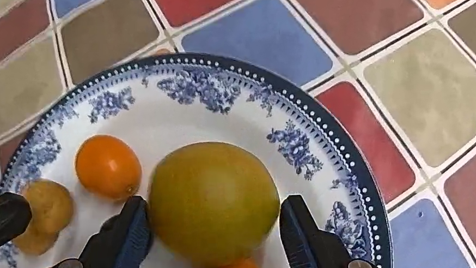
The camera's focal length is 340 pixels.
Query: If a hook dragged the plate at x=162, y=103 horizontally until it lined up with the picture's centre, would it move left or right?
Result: Right.
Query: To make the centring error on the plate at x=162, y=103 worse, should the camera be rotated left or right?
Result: Right.
